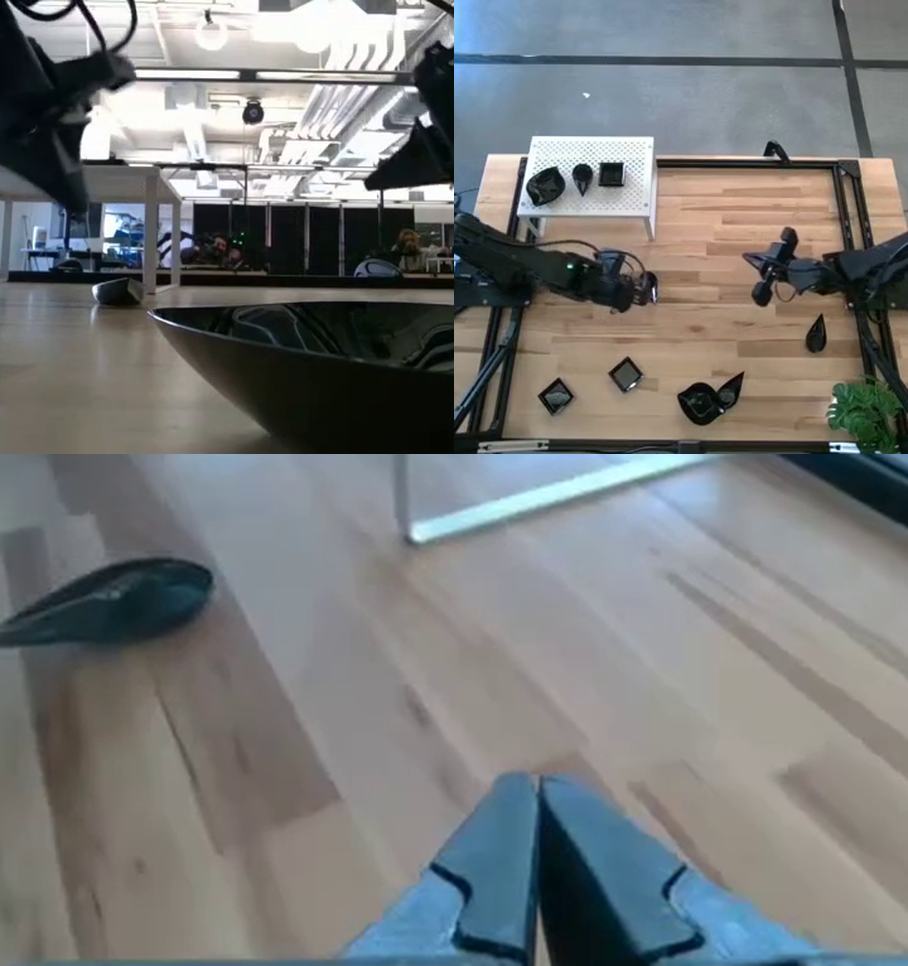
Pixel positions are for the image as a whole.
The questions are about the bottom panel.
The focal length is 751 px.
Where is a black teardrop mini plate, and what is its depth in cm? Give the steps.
Pixel: (97, 604)
Edge pixels: (81, 577), (97, 643)
Apparent span = sqrt((97 - 81)^2 + (643 - 577)^2) = 68 px
Actual span: about 2.9 cm
Depth = focal length * actual span / apparent span = 751 * 2.9 / 68 = 32.0 cm
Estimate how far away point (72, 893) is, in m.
0.226
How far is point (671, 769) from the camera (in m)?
0.266
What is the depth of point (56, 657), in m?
0.302
